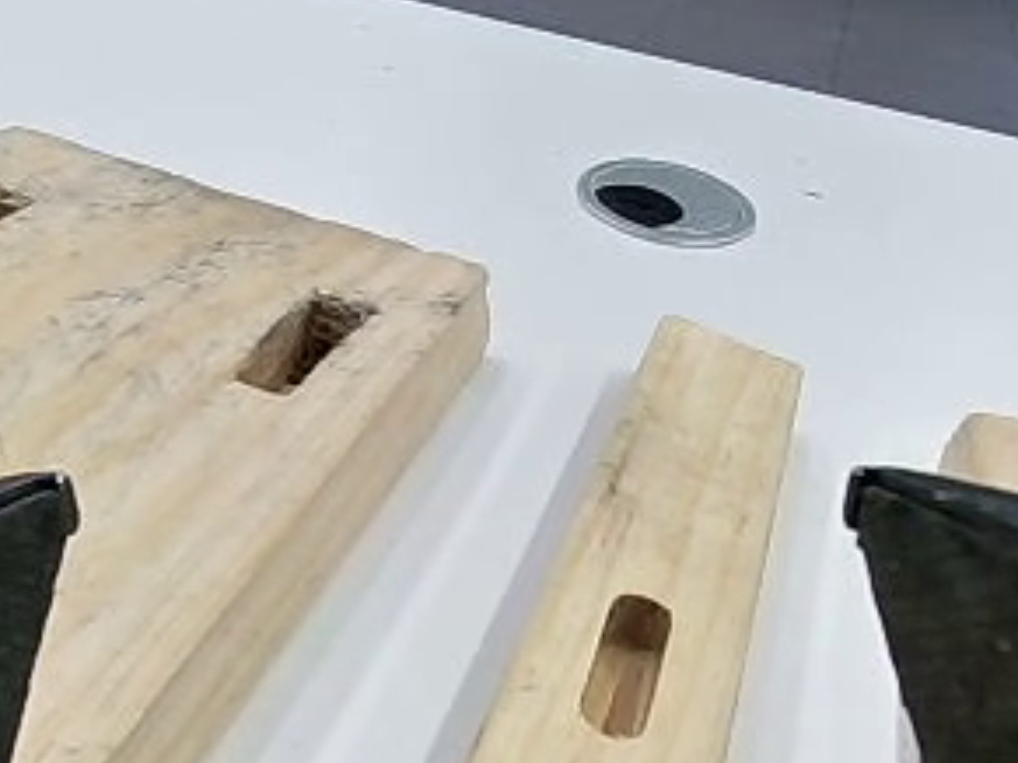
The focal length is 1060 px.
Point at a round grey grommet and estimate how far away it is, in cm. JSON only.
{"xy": [669, 204], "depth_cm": 34.4}
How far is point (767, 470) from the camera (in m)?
0.212
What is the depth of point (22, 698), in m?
0.090
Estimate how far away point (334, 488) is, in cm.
19.2
